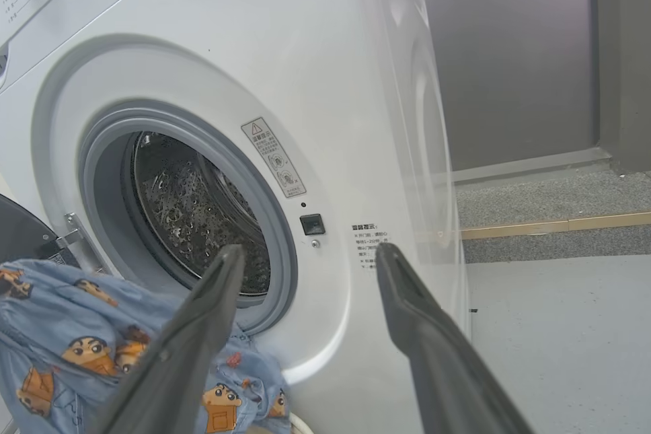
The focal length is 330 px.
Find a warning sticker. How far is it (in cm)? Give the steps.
Position in the image: (256, 128)
Opposite edges: (251, 122), (299, 195)
Size in pixels = sqrt((299 - 251)^2 + (195 - 122)^2) = 87 px
True size ≈ 8.4 cm
Depth = focal length * true size / size in pixels = 330 * 8.4 / 87 = 31.9 cm
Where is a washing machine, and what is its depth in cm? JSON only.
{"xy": [202, 97], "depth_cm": 32.4}
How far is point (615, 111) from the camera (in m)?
0.866
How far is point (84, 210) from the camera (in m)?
0.490
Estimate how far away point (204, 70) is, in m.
0.307
